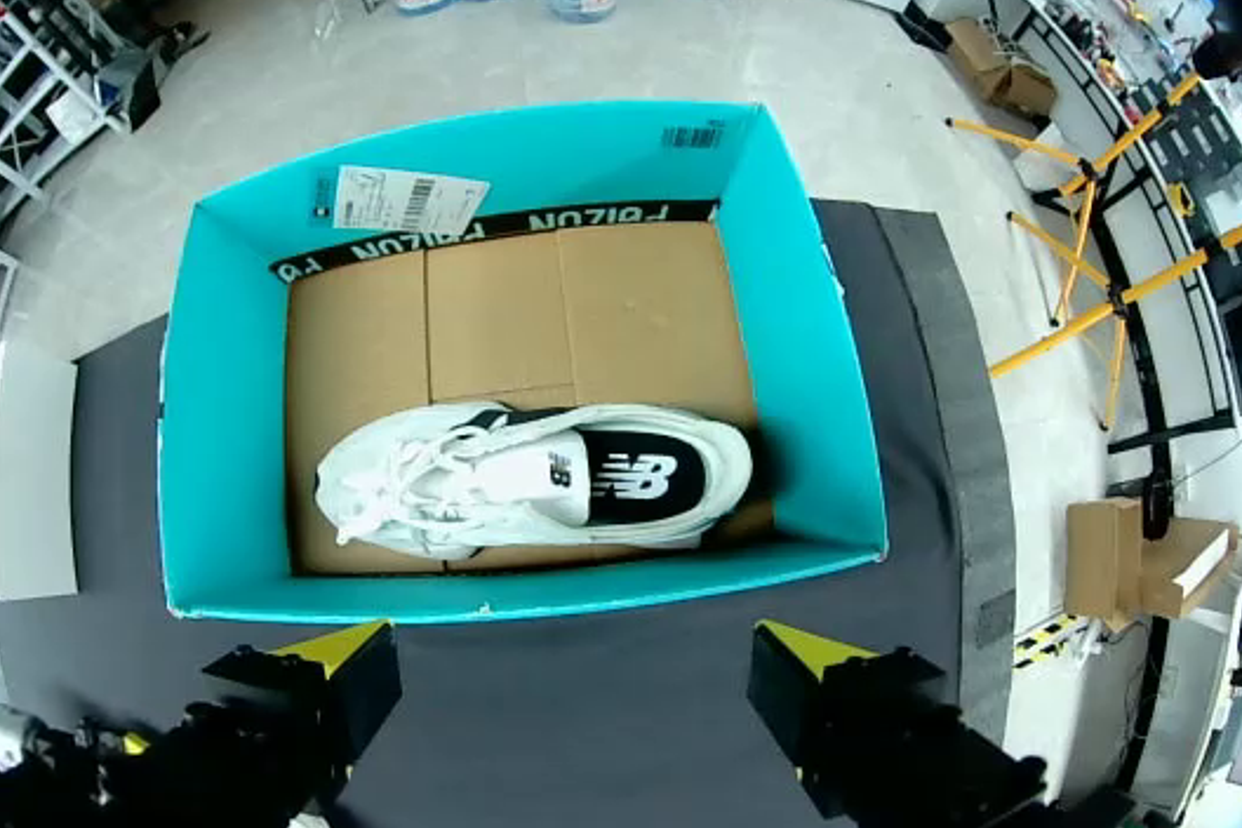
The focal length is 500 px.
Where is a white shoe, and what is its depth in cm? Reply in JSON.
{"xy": [443, 481], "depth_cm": 28.8}
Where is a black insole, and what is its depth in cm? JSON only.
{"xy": [648, 476], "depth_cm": 31.8}
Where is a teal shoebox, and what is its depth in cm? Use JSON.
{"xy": [591, 163], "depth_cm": 30.6}
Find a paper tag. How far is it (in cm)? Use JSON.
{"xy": [377, 198], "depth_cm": 30.5}
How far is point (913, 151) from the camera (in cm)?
129.9
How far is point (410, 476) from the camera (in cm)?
28.5
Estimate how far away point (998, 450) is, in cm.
37.0
